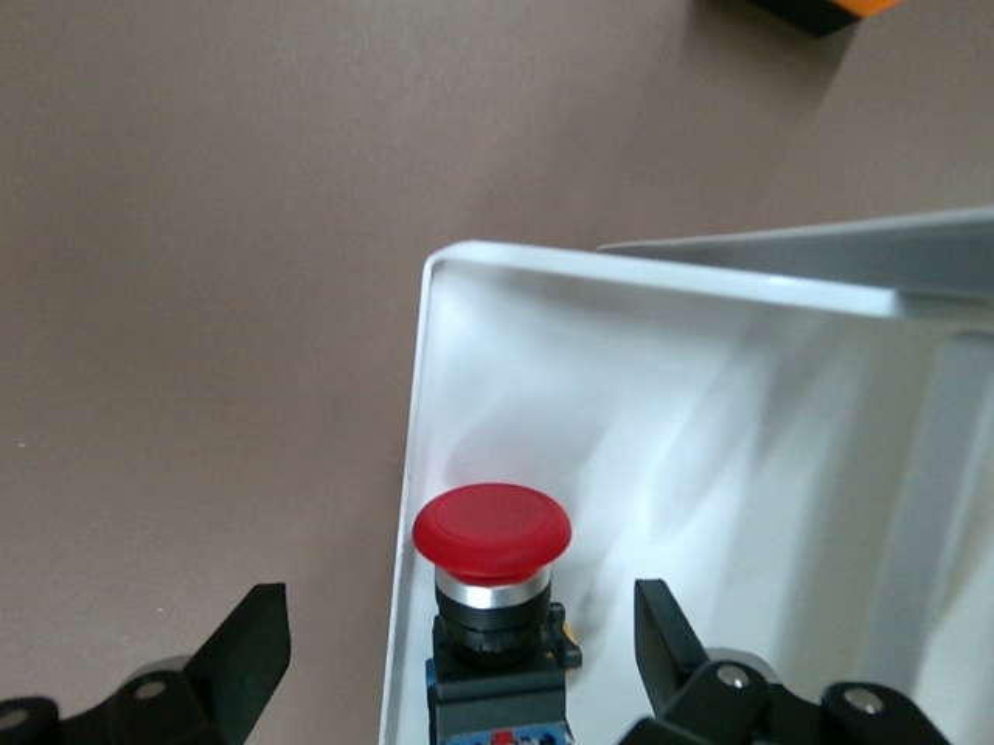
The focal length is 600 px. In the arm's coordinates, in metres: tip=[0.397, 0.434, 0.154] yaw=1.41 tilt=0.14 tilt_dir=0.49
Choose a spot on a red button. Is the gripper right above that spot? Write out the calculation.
Red button: at (491, 547)
Spot straight below the gripper: (460, 593)
Error right in the picture ~ 0.007 m
Error up in the picture ~ 0.026 m
Picture right, in the arm's axes = (cos(yaw), sin(yaw)) = (cos(1.41), sin(1.41)) = (0.160, 0.987)
Picture up, in the arm's axes = (-sin(yaw), cos(yaw)) = (-0.987, 0.160)
Move = error right * picture right + error up * picture up = 0.007 * (0.160, 0.987) + 0.026 * (-0.987, 0.160) = (-0.025, 0.011) m
Target = tip + move = (0.397, 0.434) + (-0.025, 0.011) = (0.372, 0.445) m
Distance to move = sqrt((-0.025)**2 + 0.011**2) = 0.027 m
Lined up (within 0.02 m)? 0.027 >= 0.02, so no
